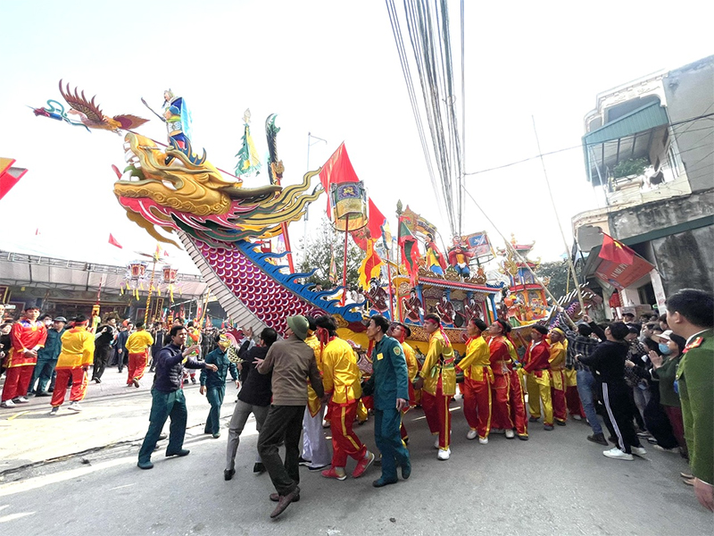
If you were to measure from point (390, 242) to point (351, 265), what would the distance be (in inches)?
269

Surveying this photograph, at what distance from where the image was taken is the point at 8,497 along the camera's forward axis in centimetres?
298

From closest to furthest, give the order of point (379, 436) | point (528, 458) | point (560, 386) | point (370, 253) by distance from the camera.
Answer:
1. point (379, 436)
2. point (528, 458)
3. point (560, 386)
4. point (370, 253)

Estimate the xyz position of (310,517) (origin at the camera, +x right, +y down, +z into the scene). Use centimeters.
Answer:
(-36, 194, 257)

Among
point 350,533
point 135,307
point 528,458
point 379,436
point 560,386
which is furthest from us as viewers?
point 135,307

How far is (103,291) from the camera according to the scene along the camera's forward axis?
1923cm

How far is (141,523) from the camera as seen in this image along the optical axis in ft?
8.26

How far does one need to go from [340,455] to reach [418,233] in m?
5.21

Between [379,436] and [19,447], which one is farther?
[19,447]

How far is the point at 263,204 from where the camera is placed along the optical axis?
4281 mm

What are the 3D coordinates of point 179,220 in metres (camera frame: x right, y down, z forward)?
(-2.07, -0.56, 3.87)

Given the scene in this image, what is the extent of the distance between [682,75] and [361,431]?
51.7 feet

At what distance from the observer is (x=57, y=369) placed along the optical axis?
5.70 m

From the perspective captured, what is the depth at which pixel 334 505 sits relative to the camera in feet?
9.05

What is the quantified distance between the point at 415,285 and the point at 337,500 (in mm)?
3878

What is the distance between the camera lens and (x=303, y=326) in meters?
3.12

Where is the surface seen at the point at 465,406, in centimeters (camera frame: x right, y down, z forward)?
(153, 194, 465)

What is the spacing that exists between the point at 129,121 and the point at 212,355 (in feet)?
10.9

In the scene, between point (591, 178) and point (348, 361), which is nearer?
point (348, 361)

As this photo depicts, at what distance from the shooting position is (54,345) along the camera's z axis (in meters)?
7.11

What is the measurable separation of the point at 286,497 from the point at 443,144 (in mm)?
6789

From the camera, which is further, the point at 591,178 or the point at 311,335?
the point at 591,178

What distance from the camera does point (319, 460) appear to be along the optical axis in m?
3.68
